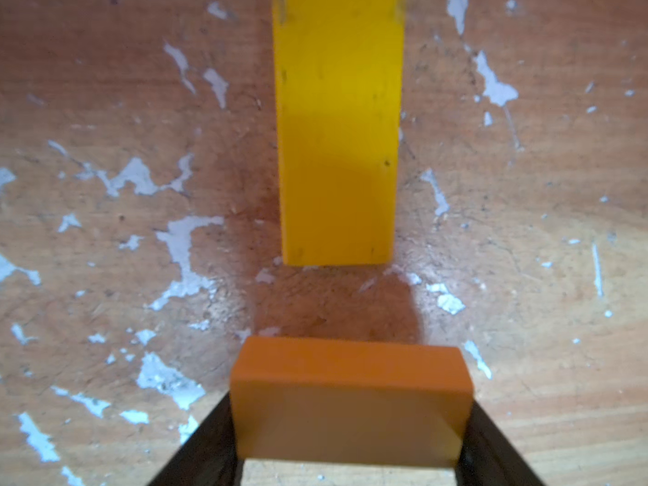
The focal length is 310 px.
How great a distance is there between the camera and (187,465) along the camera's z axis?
0.07 metres

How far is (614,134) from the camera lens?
88 mm

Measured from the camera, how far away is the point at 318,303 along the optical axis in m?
0.10

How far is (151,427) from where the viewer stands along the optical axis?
11.4 centimetres

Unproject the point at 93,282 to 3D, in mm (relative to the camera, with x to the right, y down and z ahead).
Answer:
(-67, 11, 97)

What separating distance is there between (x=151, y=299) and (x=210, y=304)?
17mm

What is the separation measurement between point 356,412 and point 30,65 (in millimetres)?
113

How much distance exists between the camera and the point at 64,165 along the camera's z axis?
0.284 ft

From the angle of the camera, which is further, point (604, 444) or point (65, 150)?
point (604, 444)

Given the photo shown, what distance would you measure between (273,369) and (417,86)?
80 millimetres

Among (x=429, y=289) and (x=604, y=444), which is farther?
(x=604, y=444)

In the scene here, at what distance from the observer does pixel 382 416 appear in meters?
0.08

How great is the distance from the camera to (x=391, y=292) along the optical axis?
0.10 m

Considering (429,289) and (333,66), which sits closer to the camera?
(333,66)

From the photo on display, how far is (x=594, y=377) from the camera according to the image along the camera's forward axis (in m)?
0.12

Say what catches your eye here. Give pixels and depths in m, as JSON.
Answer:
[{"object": "orange block", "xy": [350, 386], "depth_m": 0.076}, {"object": "yellow bar", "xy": [337, 128], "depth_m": 0.074}]

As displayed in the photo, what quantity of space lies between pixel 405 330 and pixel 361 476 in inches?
2.48

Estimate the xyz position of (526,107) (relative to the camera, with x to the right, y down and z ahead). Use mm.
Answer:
(59, -37, 85)
